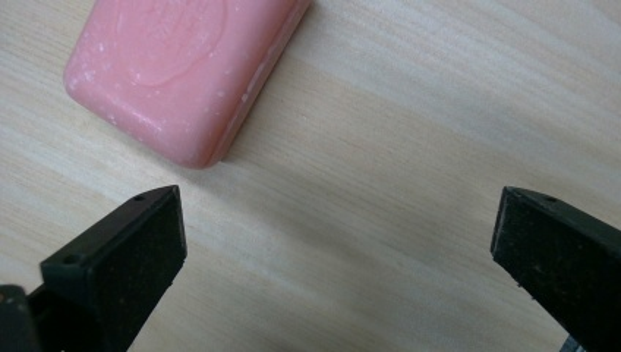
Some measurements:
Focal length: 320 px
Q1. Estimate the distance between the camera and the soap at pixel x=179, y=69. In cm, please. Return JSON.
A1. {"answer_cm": 9.5}

